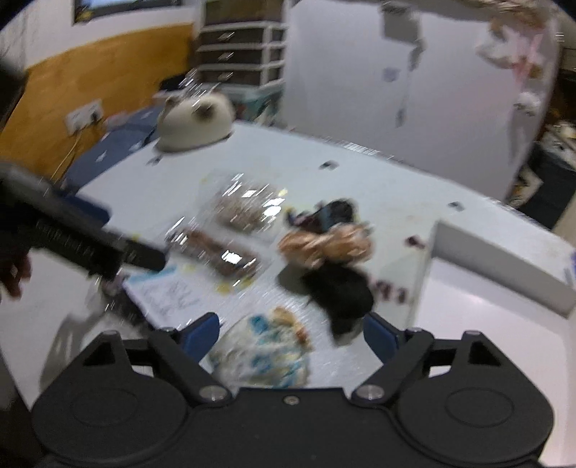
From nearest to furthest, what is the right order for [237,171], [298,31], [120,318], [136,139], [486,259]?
1. [120,318]
2. [486,259]
3. [237,171]
4. [136,139]
5. [298,31]

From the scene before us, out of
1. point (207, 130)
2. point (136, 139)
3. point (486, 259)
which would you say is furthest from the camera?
point (136, 139)

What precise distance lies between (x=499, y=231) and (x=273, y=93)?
105.0cm

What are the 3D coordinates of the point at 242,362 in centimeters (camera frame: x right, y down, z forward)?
(-3.9, 8.5, 18.7)

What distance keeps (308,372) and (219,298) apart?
0.12 meters

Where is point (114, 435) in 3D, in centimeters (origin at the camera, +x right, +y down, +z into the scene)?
(-3.6, 3.7, 3.4)

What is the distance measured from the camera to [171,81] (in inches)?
40.49

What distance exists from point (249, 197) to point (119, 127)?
906mm

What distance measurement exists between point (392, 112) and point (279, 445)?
120.0 cm

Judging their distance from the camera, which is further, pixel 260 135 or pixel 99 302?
pixel 260 135

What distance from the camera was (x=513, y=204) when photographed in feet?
3.15

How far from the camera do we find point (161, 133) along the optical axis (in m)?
0.48

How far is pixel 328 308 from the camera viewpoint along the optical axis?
27.0 cm

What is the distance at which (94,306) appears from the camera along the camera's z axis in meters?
0.25

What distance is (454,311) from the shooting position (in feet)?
0.90

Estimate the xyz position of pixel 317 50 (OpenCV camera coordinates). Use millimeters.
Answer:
(102, -864, 923)

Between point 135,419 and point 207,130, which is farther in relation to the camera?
point 207,130

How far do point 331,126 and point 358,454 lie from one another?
127.7 centimetres

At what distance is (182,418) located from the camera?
4.4 centimetres

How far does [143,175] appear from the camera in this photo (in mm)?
445

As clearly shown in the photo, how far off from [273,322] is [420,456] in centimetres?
19.7

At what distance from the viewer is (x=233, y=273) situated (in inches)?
11.50

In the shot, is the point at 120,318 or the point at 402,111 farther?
the point at 402,111
